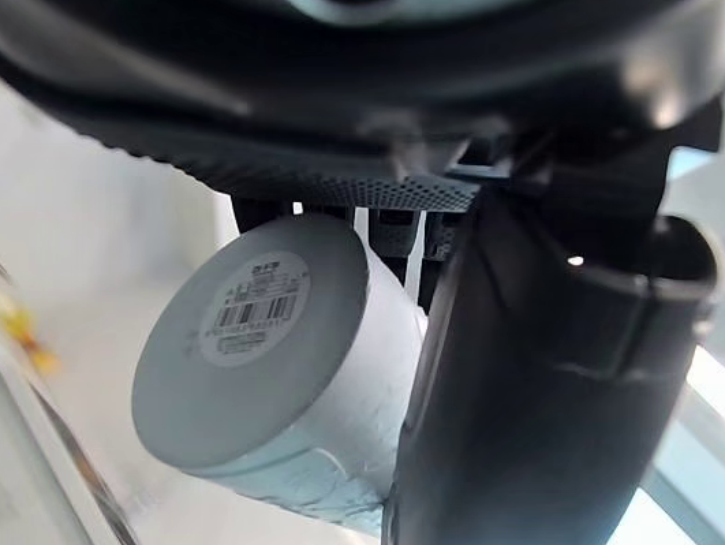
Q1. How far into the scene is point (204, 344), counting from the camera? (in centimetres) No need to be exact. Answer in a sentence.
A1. The camera is separated from point (204, 344) by 10 centimetres.

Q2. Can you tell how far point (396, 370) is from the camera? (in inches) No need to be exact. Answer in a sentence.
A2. The camera sees point (396, 370) at a depth of 4 inches.

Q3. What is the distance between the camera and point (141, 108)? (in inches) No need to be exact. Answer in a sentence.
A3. From the viewpoint of this photo, point (141, 108) is 2 inches away.

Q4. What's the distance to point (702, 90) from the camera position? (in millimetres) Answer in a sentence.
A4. Along the camera's viewing axis, point (702, 90) is 46 millimetres out.

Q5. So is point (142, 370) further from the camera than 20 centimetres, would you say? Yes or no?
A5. no

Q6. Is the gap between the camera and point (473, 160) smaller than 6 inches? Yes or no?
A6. yes

